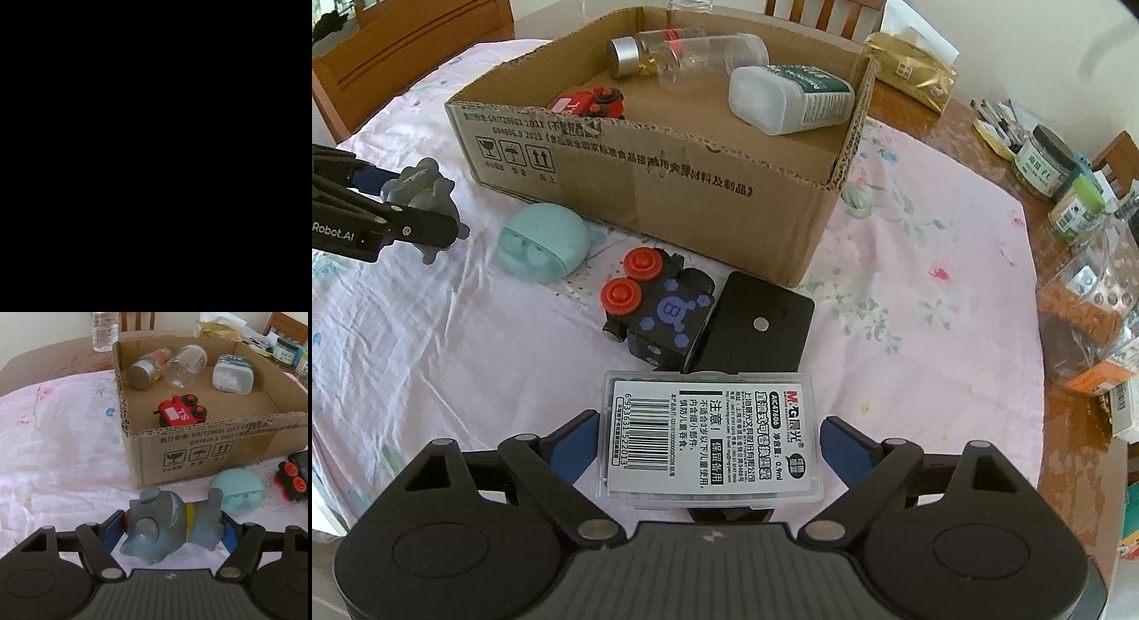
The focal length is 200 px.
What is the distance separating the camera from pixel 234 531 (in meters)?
0.10

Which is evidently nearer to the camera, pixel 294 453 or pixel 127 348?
pixel 294 453

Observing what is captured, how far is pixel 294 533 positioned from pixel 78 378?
1.245 ft

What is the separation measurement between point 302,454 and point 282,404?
0.09 meters

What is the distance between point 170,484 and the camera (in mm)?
208

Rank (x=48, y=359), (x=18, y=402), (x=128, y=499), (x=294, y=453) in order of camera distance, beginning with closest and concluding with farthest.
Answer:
(x=128, y=499) < (x=294, y=453) < (x=18, y=402) < (x=48, y=359)

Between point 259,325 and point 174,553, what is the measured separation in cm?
172.0

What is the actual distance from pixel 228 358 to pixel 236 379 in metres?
0.06

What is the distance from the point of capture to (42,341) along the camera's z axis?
36.10 inches

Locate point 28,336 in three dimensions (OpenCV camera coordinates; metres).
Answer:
(-0.786, -0.778, 0.854)

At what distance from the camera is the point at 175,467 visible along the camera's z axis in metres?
0.19

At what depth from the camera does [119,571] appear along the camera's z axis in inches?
2.45

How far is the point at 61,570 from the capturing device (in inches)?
2.27

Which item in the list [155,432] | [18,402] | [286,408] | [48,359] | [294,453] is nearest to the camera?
[155,432]

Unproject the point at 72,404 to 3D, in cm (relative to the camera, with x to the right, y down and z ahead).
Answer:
(-12.8, -9.4, 28.3)

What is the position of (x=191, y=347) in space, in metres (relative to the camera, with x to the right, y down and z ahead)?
(0.060, -0.202, 0.294)

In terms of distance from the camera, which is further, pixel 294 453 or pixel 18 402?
pixel 18 402

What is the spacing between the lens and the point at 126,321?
0.95 m

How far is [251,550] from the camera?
0.226 ft

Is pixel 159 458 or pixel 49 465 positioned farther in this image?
pixel 49 465

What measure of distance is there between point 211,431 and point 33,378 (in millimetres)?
410

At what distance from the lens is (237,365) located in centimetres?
26.8

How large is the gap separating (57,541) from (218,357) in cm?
40.6
